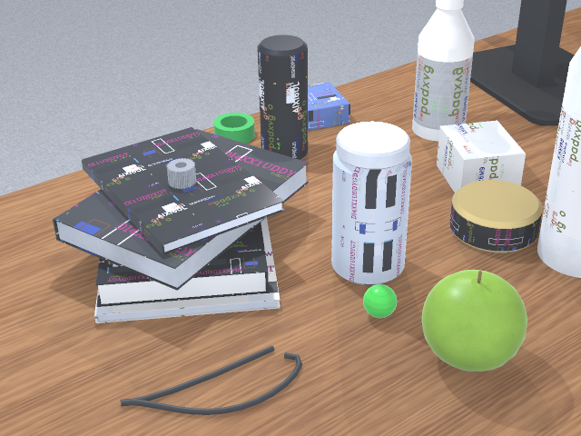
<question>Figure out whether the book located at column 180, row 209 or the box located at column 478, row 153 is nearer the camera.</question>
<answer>The book</answer>
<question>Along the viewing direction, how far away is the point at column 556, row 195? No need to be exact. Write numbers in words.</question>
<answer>Seventy-four centimetres</answer>
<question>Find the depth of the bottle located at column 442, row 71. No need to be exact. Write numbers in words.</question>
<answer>Ninety-four centimetres</answer>
